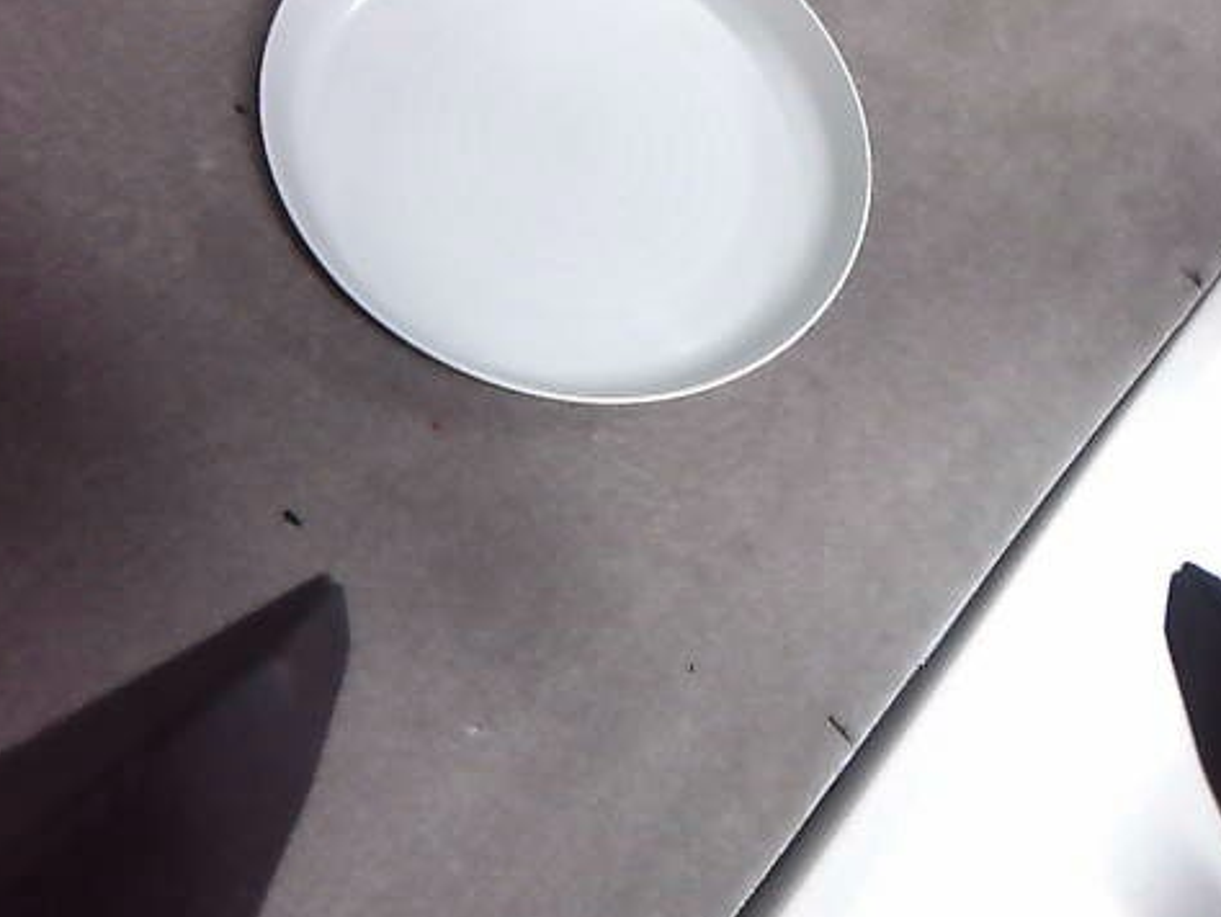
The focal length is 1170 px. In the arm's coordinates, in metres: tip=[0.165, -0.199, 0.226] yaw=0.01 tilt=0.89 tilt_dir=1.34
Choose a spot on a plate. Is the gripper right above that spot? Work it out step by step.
Plate: at (565, 127)
Going straight down, the gripper lands at: (540, 809)
Gap right in the image ≈ -0.013 m (measured parallel to the ground, though from here the point appears right of the landing spot)
Gap up in the image ≈ 0.198 m
Image right, in the arm's axes = (cos(yaw), sin(yaw)) = (cos(0.01), sin(0.01)) = (1.000, 0.010)
Image up, in the arm's axes = (-sin(yaw), cos(yaw)) = (-0.010, 1.000)
Move = gap right × image right + gap up × image up = -0.013 × (1.000, 0.010) + 0.198 × (-0.010, 1.000) = (-0.015, 0.198) m
Goal = tip + move = (0.165, -0.199) + (-0.015, 0.198) = (0.150, -0.001) m
Length of the move = √((-0.015)² + 0.198²) = 0.199 m
Lined up (within 0.02 m)? 0.199 ≥ 0.02, so no
